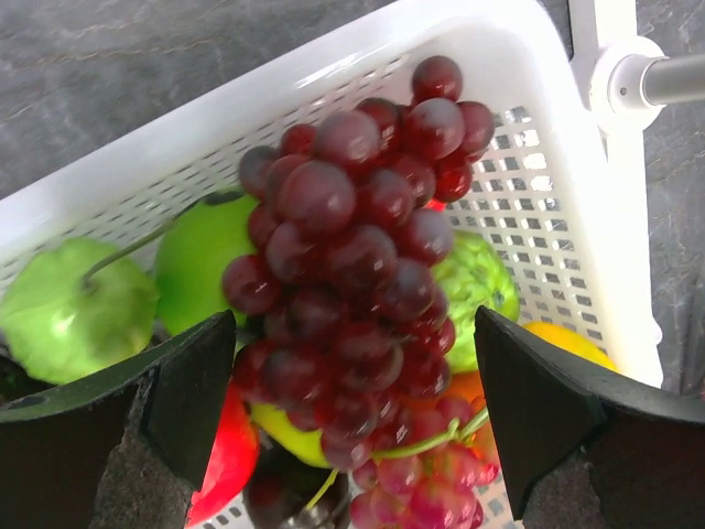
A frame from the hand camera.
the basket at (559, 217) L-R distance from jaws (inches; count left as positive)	-3
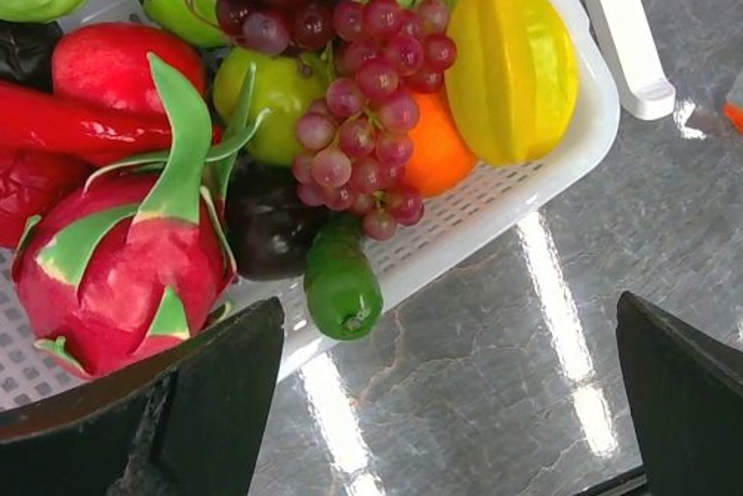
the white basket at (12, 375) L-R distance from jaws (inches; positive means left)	+8
